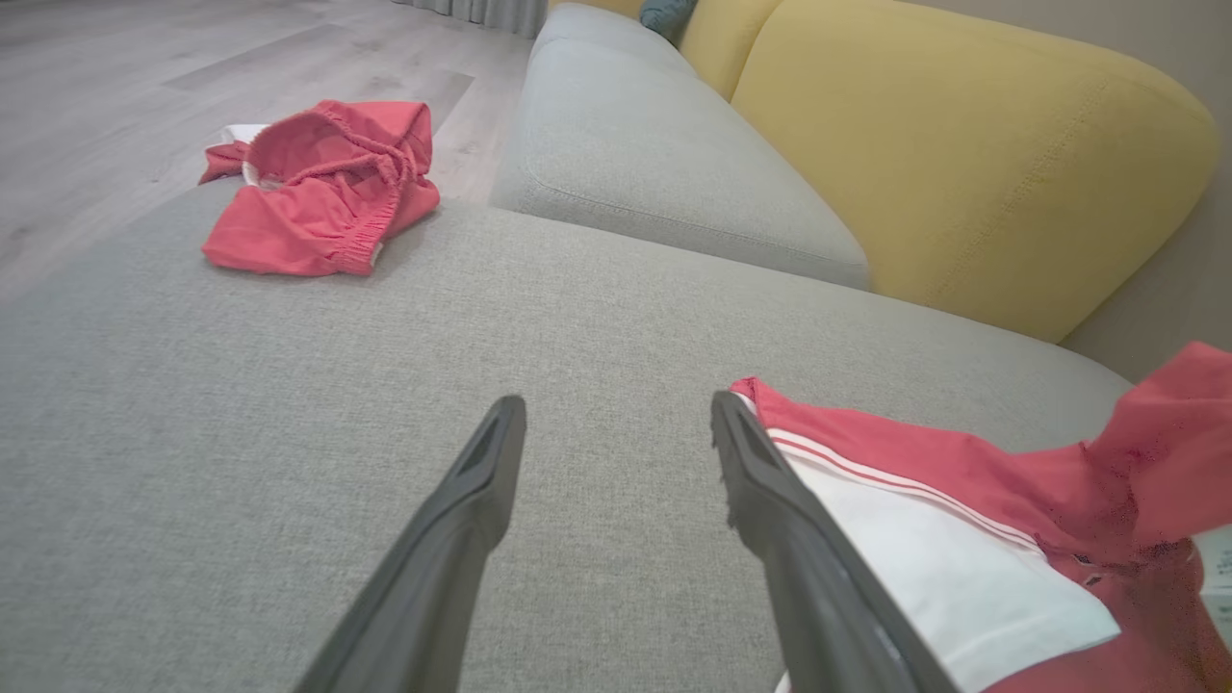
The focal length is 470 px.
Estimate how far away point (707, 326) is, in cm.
34.0
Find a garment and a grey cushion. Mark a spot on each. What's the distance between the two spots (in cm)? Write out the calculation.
Garment: pixel (335, 162), depth ≈ 29.9 cm
Grey cushion: pixel (242, 410), depth ≈ 20.2 cm
Difference across the image ≈ 15.3 cm
Depth difference = 29.9 - 20.2 = 9.7 cm
Straight-line distance = √(difference across the image² + depth difference²) = √(15.3² + 9.7²) = 18.1 cm
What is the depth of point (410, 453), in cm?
20.7
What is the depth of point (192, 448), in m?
0.19
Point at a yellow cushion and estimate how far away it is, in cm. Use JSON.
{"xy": [1007, 152], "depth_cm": 57.8}
